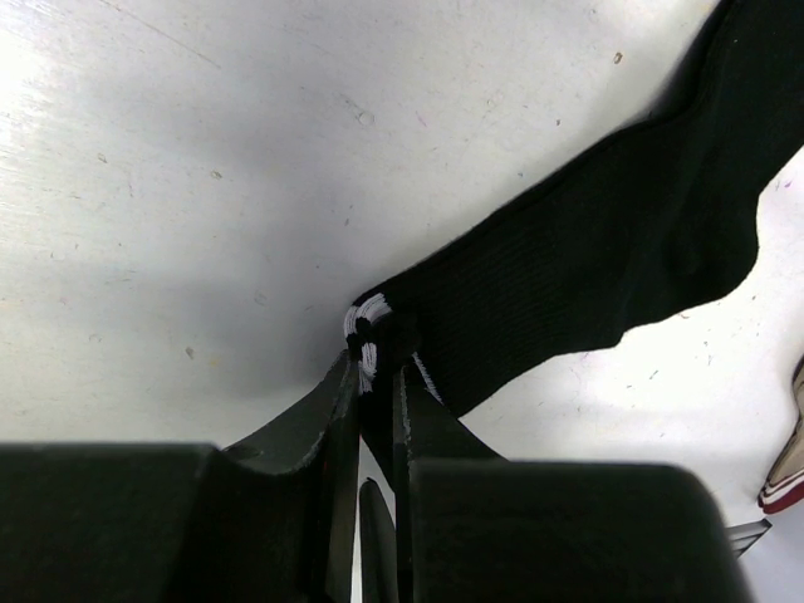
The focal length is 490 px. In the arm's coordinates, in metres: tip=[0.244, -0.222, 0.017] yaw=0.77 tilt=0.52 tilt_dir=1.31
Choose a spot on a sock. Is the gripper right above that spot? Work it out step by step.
Sock: at (637, 233)
Where the gripper would land: (366, 341)
Error right in the image ≈ 0.095 m
Error up in the image ≈ 0.023 m
Image right, in the arm's axes = (cos(yaw), sin(yaw)) = (cos(0.77), sin(0.77)) = (0.718, 0.696)
Image up, in the arm's axes = (-sin(yaw), cos(yaw)) = (-0.696, 0.718)
Move = error right * image right + error up * image up = 0.095 * (0.718, 0.696) + 0.023 * (-0.696, 0.718) = (0.052, 0.083) m
Goal = tip + move = (0.244, -0.222) + (0.052, 0.083) = (0.296, -0.139) m
Length of the move = sqrt(0.052^2 + 0.083^2) = 0.098 m
Lined up (within 0.02 m)? 0.098 >= 0.02, so no
